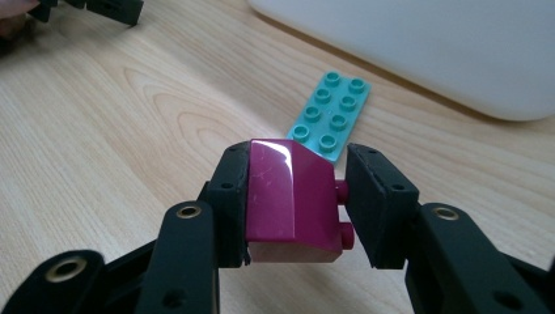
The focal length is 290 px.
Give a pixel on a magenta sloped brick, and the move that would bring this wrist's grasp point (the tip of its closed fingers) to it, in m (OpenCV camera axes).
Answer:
[288, 199], offset (-0.005, 0.006, -0.027)

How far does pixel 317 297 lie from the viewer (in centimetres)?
12.5

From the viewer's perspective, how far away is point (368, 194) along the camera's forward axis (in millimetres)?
83

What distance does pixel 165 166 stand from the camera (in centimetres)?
17.0

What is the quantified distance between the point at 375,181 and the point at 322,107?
9.9cm

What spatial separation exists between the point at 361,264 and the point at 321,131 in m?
0.073

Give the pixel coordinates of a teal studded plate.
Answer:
[330,114]

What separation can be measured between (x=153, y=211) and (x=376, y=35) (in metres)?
0.166

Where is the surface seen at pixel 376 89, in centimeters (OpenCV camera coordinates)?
(6.6, -4.5, 19.0)

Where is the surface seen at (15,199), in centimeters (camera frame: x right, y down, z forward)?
(-15.5, 2.5, 16.7)

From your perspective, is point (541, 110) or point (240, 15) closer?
point (541, 110)

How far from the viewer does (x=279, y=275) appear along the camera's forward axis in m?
0.131

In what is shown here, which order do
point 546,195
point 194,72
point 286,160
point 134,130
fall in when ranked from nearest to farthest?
point 286,160, point 546,195, point 134,130, point 194,72

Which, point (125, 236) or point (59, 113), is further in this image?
point (59, 113)

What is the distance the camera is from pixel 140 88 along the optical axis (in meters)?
0.212

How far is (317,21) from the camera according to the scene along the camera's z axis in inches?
7.78

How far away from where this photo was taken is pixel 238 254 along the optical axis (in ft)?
0.255

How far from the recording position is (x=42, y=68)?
236 millimetres

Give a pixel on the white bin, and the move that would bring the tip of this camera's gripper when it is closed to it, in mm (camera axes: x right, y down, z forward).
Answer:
[424, 45], offset (73, -68, 43)

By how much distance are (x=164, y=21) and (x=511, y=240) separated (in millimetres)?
296
